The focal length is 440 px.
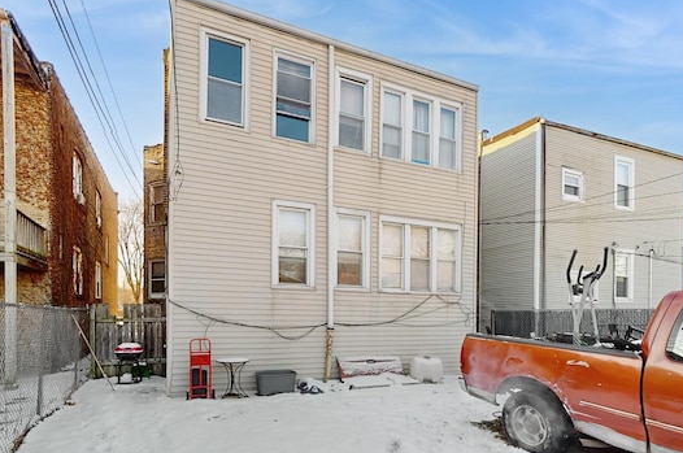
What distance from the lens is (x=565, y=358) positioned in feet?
14.5

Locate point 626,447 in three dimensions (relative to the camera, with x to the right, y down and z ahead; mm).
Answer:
(2566, 1988, 3856)

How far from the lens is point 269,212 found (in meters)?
8.58

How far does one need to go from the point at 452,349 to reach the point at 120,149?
14164mm

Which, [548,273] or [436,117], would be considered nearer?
[436,117]

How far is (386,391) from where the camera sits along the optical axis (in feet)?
26.0

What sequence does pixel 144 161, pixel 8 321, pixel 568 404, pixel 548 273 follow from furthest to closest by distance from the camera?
pixel 144 161
pixel 548 273
pixel 8 321
pixel 568 404

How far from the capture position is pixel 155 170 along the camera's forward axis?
16.1 meters

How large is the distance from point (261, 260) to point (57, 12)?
530cm

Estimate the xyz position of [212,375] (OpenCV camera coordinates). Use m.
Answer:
(-2.30, 2.66, 7.66)

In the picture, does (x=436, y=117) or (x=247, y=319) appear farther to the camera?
(x=436, y=117)

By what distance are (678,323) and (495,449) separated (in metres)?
2.27

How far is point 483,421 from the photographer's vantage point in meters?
5.94

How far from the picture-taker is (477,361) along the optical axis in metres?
5.57

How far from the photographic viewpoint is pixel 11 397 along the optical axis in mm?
5891

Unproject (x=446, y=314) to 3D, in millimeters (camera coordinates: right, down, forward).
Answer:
(2481, 2101, 10282)

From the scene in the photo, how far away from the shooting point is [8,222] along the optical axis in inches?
334

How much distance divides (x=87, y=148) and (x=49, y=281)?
810cm

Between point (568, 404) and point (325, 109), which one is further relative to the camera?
point (325, 109)

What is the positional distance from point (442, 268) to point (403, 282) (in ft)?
4.00

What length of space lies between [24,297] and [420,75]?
36.1ft

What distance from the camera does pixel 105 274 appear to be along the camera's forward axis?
22285 millimetres

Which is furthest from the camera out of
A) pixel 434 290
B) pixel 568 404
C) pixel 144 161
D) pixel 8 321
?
pixel 144 161
